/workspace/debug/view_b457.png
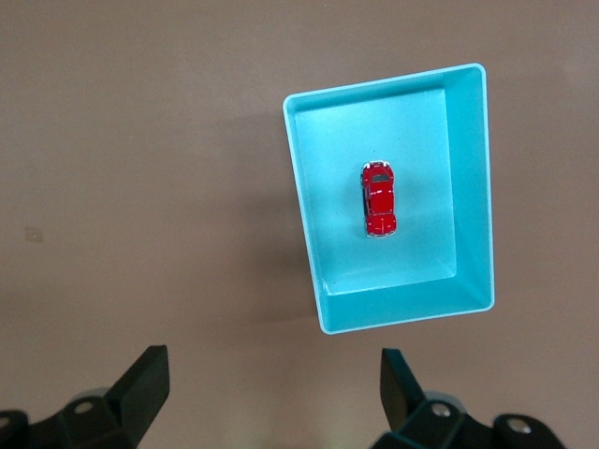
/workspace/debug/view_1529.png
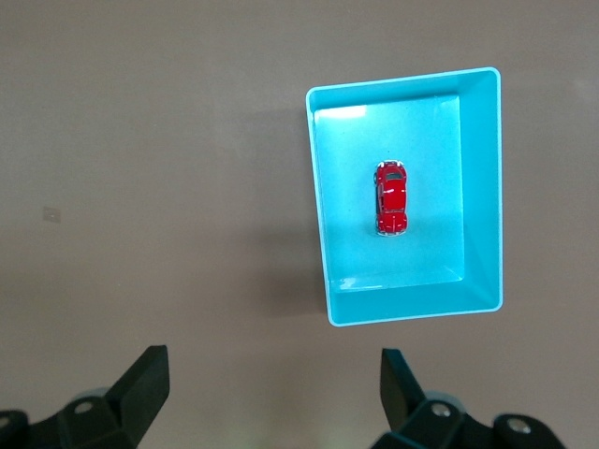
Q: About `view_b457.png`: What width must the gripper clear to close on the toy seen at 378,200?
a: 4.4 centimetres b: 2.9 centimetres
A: a: 4.4 centimetres
